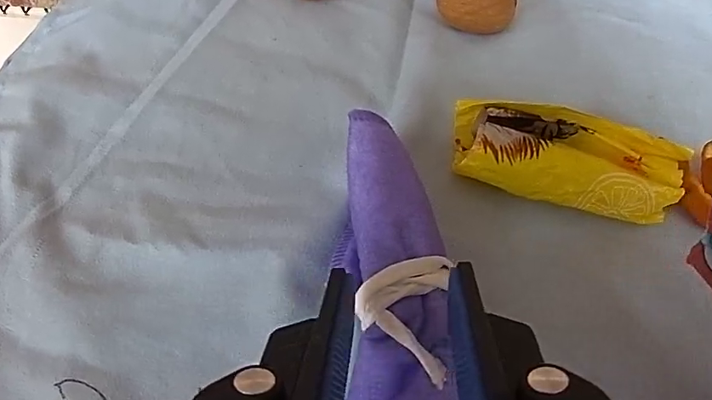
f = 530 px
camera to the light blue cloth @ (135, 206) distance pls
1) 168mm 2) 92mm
1) 168mm
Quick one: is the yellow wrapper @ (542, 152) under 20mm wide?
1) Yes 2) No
2) No
